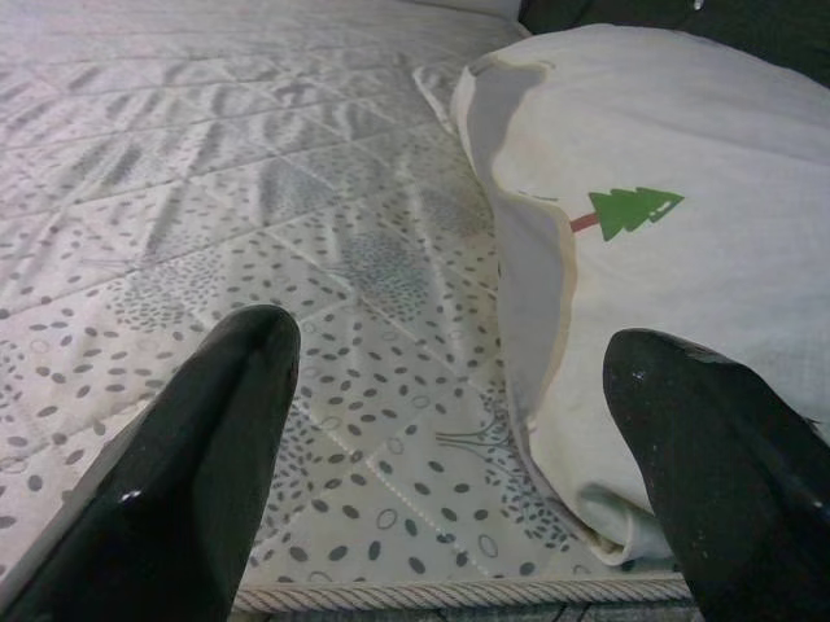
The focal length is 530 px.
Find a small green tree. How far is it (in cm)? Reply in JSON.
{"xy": [632, 207], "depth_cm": 30.1}
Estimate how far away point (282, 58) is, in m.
0.779
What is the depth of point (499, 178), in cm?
41.9
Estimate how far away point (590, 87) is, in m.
0.402
